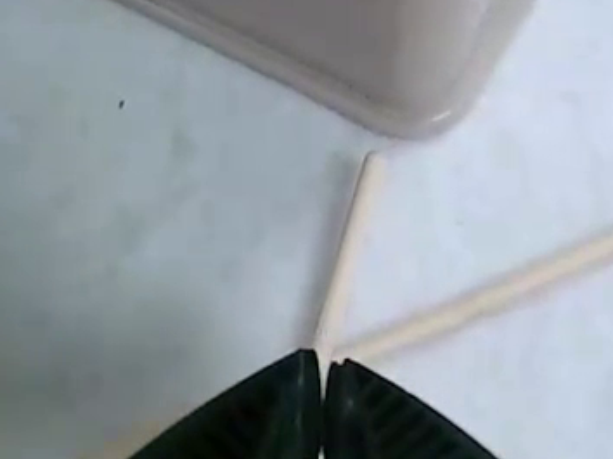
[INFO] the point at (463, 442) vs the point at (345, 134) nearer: the point at (463, 442)
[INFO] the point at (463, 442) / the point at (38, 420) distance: 11.7 cm
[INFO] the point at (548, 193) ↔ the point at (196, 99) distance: 9.5 cm
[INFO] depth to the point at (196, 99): 21.4 cm
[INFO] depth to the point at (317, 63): 20.0 cm
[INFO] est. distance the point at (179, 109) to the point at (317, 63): 4.1 cm
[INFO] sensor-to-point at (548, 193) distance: 19.5 cm
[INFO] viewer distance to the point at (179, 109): 21.4 cm
